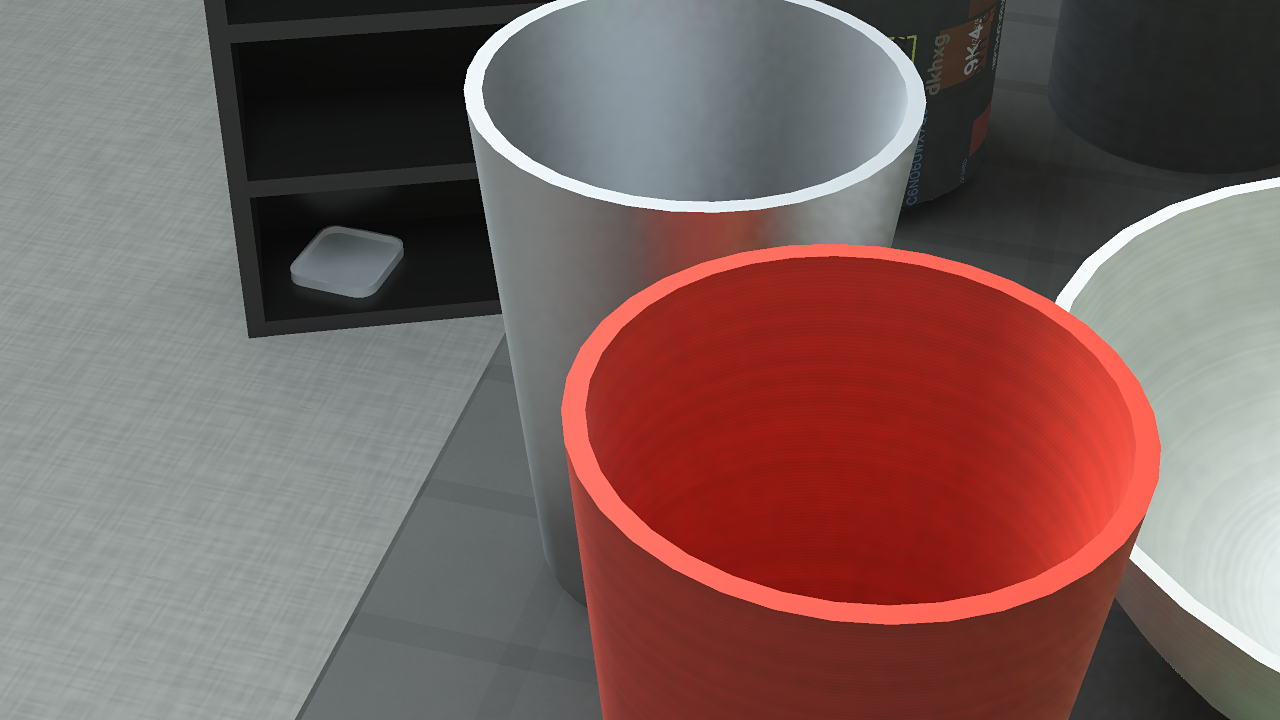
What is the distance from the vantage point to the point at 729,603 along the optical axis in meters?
0.221

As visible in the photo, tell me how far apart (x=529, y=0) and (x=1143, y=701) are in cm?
142.9

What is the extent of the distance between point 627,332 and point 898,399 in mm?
46

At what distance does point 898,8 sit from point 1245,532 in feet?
0.464

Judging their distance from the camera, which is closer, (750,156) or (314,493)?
(750,156)

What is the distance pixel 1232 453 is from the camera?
0.401 m

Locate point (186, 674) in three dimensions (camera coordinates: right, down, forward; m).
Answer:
(-0.355, 0.246, 1.537)

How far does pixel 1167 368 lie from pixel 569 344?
13.7cm

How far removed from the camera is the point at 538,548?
1.283 feet

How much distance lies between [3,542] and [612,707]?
1494mm

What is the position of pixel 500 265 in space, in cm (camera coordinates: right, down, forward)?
(-2.4, -1.6, 33.6)

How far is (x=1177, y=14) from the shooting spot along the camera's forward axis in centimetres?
48.3

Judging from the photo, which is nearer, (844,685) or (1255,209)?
(844,685)

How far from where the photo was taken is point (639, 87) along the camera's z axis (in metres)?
0.368

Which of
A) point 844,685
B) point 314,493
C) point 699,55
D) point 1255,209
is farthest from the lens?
point 314,493

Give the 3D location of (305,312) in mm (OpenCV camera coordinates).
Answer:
(-322, -46, 1888)

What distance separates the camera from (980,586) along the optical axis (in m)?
0.289

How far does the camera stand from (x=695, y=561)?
0.224 meters

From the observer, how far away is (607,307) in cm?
31.8

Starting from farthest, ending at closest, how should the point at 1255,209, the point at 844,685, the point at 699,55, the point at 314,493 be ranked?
the point at 314,493 > the point at 1255,209 > the point at 699,55 > the point at 844,685

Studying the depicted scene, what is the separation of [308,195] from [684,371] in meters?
1.747

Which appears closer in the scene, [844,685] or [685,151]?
[844,685]

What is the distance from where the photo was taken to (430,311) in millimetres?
1903
